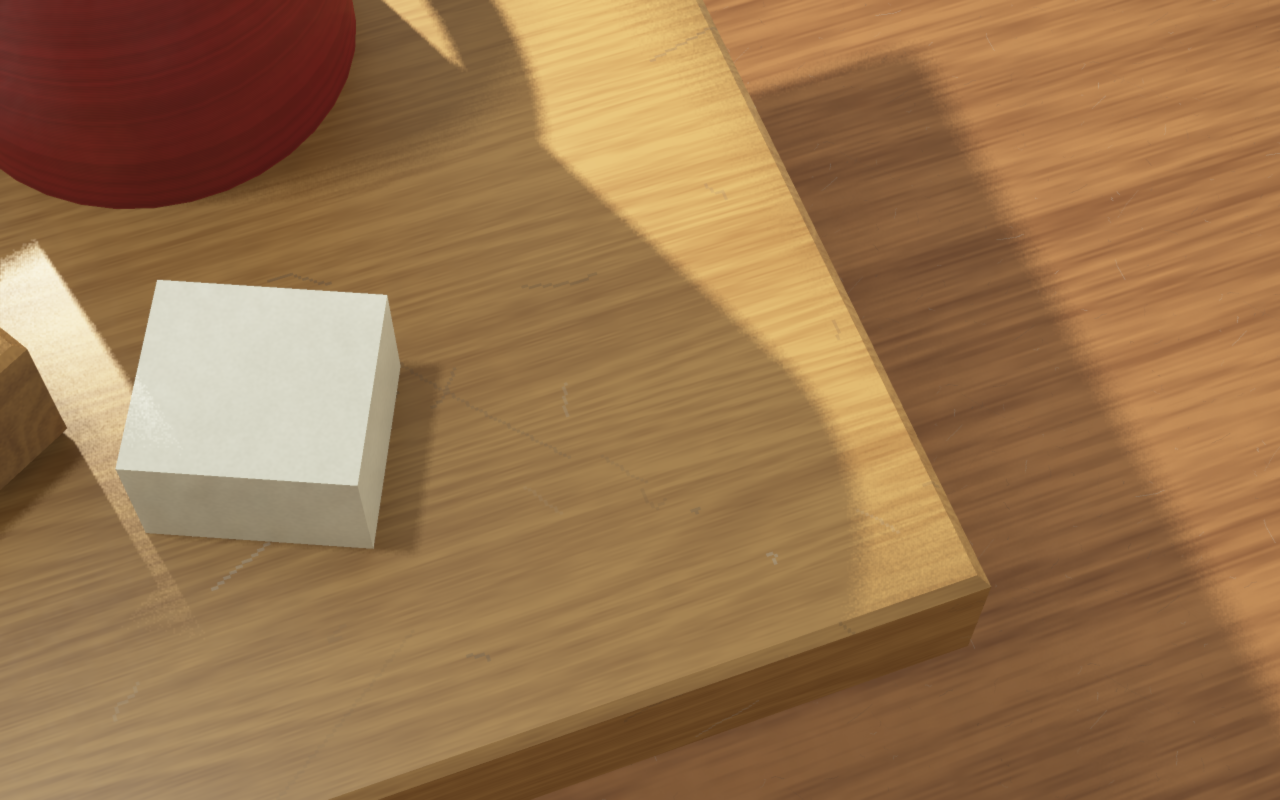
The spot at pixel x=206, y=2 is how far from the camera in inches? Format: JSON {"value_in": 13.0}
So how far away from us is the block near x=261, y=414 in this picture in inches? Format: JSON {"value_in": 12.7}
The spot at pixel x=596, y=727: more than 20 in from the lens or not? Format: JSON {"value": false}
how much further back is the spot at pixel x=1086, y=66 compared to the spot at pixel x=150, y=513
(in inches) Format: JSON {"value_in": 34.0}
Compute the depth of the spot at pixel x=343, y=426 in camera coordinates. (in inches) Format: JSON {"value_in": 12.7}
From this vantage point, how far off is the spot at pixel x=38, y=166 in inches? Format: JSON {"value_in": 14.3}
